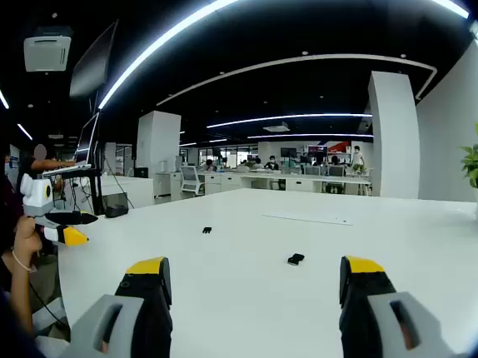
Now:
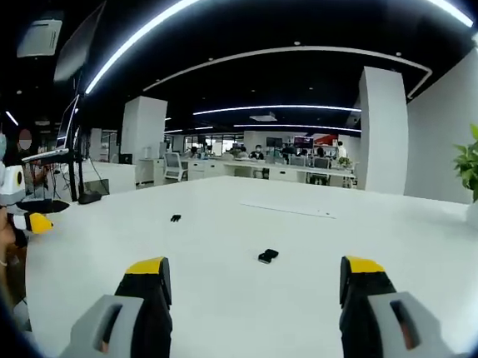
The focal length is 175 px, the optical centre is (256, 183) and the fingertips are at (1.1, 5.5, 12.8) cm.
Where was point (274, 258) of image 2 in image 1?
[301, 260]
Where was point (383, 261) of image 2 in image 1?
[388, 264]
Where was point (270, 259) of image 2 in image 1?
[297, 262]
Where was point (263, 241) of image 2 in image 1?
[288, 247]
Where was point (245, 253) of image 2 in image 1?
[273, 260]
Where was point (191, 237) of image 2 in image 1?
[222, 247]
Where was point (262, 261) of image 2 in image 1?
[291, 264]
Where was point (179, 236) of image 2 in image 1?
[210, 246]
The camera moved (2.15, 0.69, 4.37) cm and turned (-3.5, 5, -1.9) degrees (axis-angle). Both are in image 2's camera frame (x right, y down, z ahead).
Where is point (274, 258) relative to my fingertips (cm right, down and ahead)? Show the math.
Match in image 1: (301, 260)
Lens distortion: too large to triangulate
Depth by eye ≈ 25.7 cm
Right of the camera ≈ 2.9 cm
Down from the camera ≈ 11.7 cm
Offset = (right, down, depth) − fingertips = (2.9, 11.7, 25.7) − (1.1, 5.5, 12.8) = (1.8, 6.2, 12.9) cm
Between the fingers? no
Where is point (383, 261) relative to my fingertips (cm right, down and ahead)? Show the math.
Match in image 1: (388, 264)
Lens distortion: too large to triangulate
Depth by eye ≈ 23.8 cm
Right of the camera ≈ 23.7 cm
Down from the camera ≈ 14.6 cm
Offset = (right, down, depth) − fingertips = (23.7, 14.6, 23.8) − (1.1, 5.5, 12.8) = (22.6, 9.1, 11.0) cm
Between the fingers? no
